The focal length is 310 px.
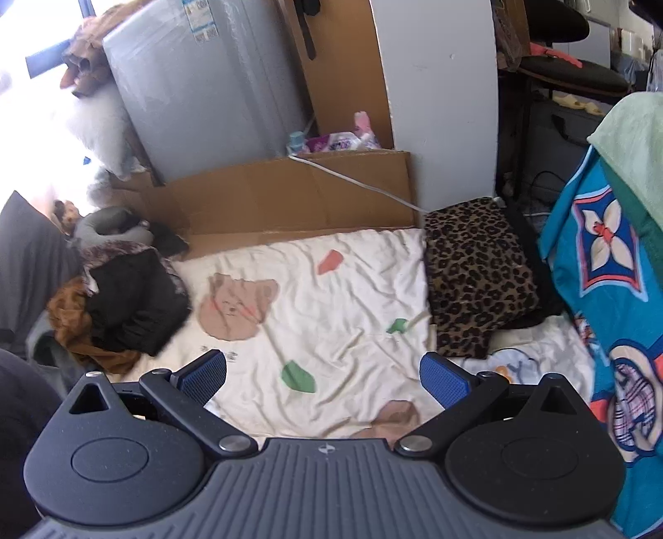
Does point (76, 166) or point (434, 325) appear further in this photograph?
point (76, 166)

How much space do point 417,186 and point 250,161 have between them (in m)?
0.449

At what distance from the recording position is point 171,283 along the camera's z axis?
0.739 m

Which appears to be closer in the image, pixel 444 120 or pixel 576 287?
pixel 576 287

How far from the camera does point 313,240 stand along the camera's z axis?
78.7 cm

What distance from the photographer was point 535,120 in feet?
1.952

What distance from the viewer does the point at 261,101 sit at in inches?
27.13

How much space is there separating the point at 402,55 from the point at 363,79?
36.4 cm

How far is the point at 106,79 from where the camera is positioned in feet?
2.018

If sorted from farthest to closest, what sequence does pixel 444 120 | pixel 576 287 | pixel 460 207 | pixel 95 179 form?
pixel 95 179, pixel 460 207, pixel 444 120, pixel 576 287

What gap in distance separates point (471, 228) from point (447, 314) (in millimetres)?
192

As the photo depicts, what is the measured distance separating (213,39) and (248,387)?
31.00 inches

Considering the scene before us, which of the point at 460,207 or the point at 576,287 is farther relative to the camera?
the point at 460,207

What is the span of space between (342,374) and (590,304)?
462 millimetres

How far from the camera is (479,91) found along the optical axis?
47.8cm

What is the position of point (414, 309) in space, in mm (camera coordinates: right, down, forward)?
(165, 53, 568)

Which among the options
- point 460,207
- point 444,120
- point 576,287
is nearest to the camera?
point 576,287

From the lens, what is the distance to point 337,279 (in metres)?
0.676

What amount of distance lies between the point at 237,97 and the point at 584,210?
79.3 centimetres

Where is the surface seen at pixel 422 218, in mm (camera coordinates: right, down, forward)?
(234, -156, 729)

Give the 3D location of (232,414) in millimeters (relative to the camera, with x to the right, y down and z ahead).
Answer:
(-171, 240, 500)

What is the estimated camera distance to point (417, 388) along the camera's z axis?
0.470 meters

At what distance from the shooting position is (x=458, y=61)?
44.3 cm
